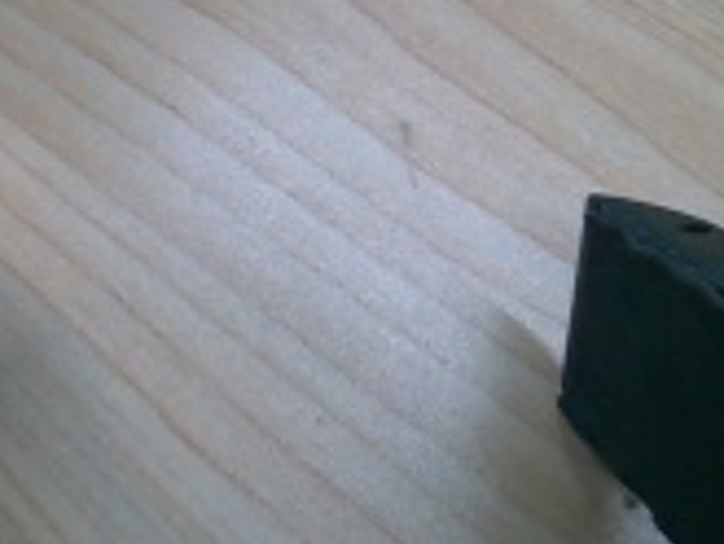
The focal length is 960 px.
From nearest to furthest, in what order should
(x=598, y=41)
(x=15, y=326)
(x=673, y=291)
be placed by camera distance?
(x=673, y=291), (x=15, y=326), (x=598, y=41)

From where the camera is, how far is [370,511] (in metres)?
0.102

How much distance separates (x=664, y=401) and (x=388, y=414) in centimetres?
3.3

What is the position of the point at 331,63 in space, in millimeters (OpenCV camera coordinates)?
(-4, -28, 126)

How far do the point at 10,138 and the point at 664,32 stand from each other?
0.089 meters

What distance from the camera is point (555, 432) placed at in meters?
0.109

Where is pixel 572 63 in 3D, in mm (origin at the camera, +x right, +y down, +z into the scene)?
(27, -28, 132)

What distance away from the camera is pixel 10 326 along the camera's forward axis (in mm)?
103

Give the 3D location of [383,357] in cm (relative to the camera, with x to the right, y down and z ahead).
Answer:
(0.2, 0.9, 10.9)

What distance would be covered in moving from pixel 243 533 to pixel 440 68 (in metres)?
0.065

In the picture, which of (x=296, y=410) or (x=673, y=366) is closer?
(x=673, y=366)

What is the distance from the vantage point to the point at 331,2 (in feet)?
0.428

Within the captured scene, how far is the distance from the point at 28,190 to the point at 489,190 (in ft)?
0.184

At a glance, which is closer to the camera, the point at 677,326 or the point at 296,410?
the point at 677,326

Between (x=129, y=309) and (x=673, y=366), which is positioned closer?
(x=673, y=366)

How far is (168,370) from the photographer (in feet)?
0.341

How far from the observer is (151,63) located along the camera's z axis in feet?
0.399

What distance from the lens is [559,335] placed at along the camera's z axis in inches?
4.49

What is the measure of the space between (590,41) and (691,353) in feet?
0.221

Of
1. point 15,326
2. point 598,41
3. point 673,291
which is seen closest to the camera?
point 673,291

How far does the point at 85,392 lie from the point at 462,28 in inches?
2.77

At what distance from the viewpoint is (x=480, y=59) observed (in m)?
0.130

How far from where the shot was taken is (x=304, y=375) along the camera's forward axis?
0.350 ft
